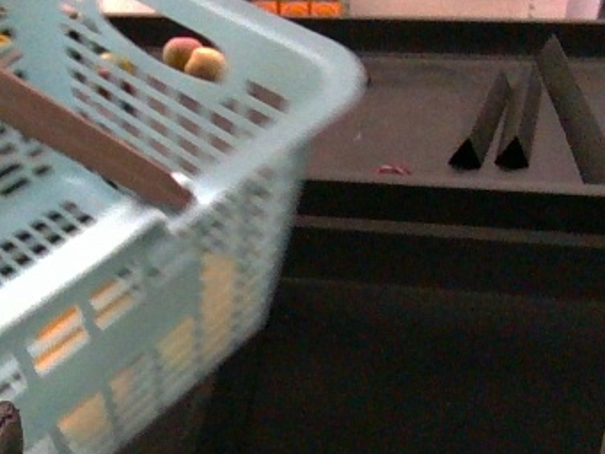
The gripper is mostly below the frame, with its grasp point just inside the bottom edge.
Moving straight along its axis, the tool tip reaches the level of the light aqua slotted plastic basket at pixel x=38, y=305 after 12.7 cm.
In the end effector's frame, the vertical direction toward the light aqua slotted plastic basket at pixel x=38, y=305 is down.
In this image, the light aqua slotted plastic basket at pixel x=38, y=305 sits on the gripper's left.
